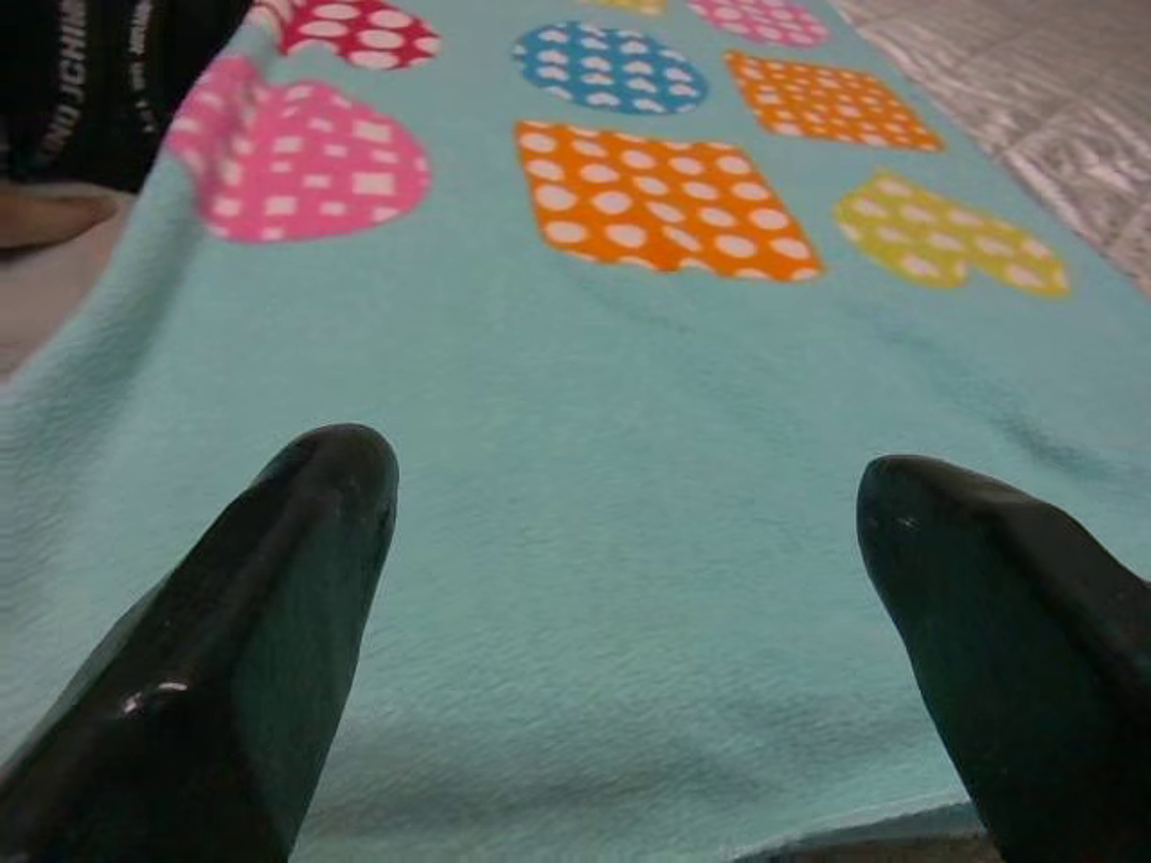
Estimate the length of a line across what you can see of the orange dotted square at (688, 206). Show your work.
Physical size ~ 13.8 cm
Edge pixels: (529, 188), (794, 218)
Size in pixels = sqrt((794 - 529)**2 + (218 - 188)**2) = 267 px
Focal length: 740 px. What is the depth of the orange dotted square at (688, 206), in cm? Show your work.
Depth = focal length * physical size / size in pixels = 740 * 13.8 / 267 = 38.2 cm
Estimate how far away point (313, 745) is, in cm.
7.6
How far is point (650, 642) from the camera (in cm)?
19.0
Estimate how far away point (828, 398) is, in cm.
28.1
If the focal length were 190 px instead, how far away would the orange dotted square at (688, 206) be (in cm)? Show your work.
Depth = focal length * physical size / size in pixels = 190 * 13.8 / 267 = 9.8 cm
